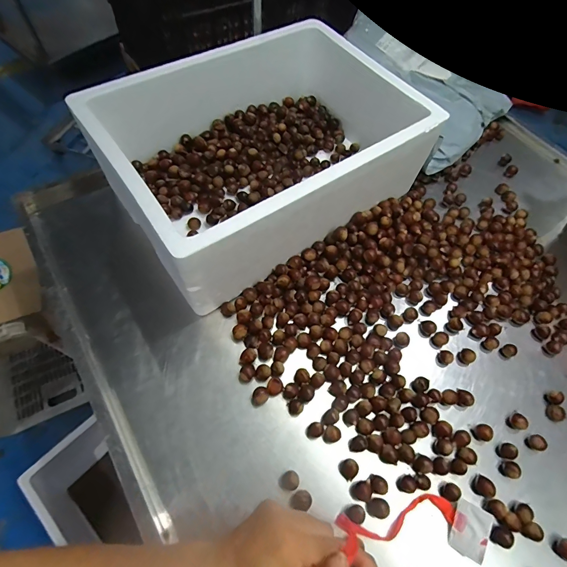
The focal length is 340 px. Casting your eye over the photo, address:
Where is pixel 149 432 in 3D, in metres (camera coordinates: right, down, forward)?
(-0.188, 0.208, 0.473)

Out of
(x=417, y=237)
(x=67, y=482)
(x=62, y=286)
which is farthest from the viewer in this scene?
(x=67, y=482)

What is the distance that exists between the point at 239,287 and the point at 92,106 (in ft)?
1.171

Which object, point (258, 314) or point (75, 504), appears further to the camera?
point (75, 504)

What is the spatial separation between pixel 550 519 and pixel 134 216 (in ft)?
2.609

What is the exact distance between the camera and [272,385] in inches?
19.95

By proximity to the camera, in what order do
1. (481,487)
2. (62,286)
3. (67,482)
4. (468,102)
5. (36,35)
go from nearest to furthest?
(481,487) → (62,286) → (468,102) → (67,482) → (36,35)

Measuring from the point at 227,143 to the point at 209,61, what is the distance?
14.0cm

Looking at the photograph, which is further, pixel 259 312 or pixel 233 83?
pixel 233 83

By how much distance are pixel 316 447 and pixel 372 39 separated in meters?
0.854

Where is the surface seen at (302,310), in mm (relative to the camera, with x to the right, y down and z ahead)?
(31, 46, 566)

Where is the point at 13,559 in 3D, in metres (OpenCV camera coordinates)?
(-0.227, 0.232, 0.285)

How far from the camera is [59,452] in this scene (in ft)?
3.314

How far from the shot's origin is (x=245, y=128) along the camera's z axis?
27.12 inches

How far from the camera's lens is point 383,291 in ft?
1.930

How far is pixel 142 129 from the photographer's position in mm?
614

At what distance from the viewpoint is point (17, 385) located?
3.985ft

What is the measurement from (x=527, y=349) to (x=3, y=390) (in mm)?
1558

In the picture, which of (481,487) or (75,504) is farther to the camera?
(75,504)

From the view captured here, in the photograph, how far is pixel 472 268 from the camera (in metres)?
0.620

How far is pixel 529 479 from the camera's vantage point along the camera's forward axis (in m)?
0.478

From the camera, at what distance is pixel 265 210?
0.445m

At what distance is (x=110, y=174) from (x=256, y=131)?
0.977 ft
